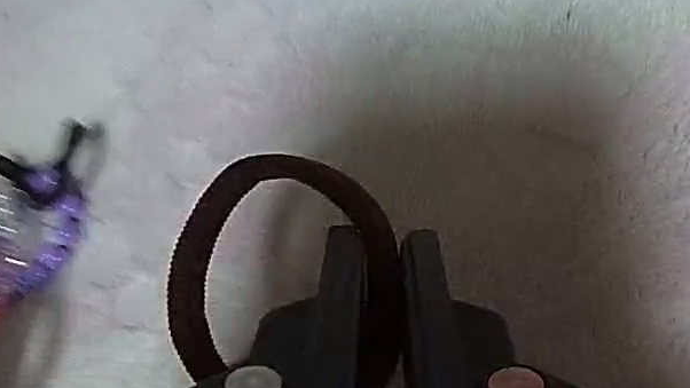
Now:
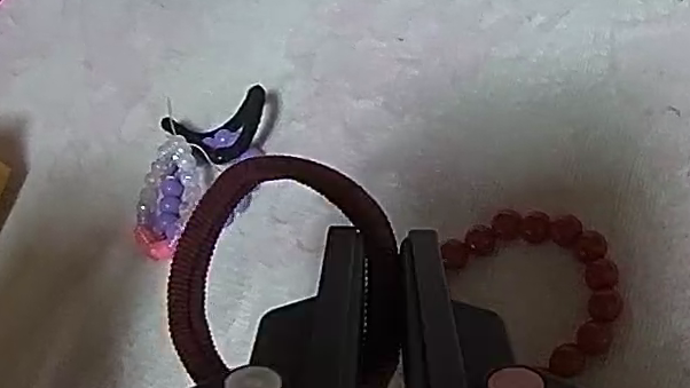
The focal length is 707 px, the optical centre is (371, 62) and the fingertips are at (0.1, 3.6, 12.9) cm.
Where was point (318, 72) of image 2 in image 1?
[143, 104]
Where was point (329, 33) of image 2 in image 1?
[158, 56]
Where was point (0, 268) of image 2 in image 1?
out of view
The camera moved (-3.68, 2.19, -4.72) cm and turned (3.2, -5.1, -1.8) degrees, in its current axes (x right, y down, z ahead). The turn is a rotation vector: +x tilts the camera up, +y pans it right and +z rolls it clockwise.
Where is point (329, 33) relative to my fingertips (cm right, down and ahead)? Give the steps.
In image 1: (158, 56)
Lens distortion: small
Without the rotation = (158, 56) rotated by (-3.2, 5.1, 1.8) degrees = (225, 90)
Shift in x = 225 - 329 = -104 px
Pixels from centre = 225 - 371 = -146 px
Depth = (focal length · move right - pixels from centre · move ahead) / shift = (707 · (-3.68) - (-146) · (-4.72)) / (-104) = (-2601.76 - 689.12) / (-104) = -3290.88 / (-104) = 31.6 cm
Right of the camera = (x - centre x) · depth / focal length = (329 - 371) · 31.6 / 707 = -1.9 cm
Down from the camera = (y - centre y) · depth / focal length = (33 - 62) · 31.6 / 707 = -1.3 cm
Offset = (right, down, depth) - fingertips = (-1.9, -1.3, 31.6) - (0.1, 3.6, 12.9) = (-2.0, -4.9, 18.7) cm
Is that point where the fingertips would close? no
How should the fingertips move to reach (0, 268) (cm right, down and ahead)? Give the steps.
In image 1: out of view, so can't triangulate
Depth by eye ≈ 30.1 cm
Right of the camera ≈ -18.2 cm
Down from the camera ≈ 10.1 cm
Offset = (right, down, depth) - fingertips = (-18.2, 10.1, 30.1) - (0.1, 3.6, 12.9) = (-18.3, 6.5, 17.2) cm
Is that point where the fingertips would close? no
